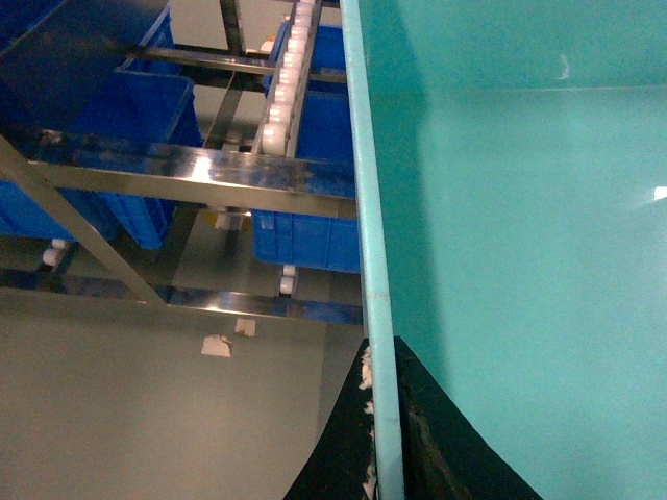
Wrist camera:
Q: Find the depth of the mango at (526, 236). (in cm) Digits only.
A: Not in this picture
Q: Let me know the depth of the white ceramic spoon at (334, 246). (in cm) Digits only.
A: No white ceramic spoon in view
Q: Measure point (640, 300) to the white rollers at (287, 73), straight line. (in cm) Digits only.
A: 41.3
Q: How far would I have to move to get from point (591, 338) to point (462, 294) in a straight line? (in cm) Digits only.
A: 5.6
